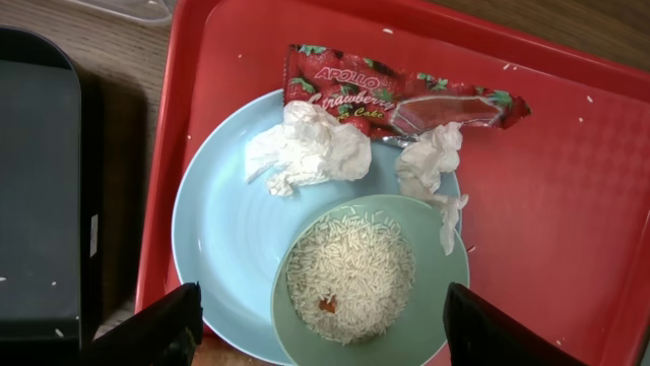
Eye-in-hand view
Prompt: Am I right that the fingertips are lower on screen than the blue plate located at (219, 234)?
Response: Yes.

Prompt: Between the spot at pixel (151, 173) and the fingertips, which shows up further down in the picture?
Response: In the picture, the fingertips appear further down.

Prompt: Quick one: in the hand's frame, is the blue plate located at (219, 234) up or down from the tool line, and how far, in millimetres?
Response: Move 49 mm down.

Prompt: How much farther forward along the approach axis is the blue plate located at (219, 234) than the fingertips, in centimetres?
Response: Still 10.4 cm.

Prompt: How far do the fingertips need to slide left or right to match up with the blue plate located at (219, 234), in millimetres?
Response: Close to 67 mm left.

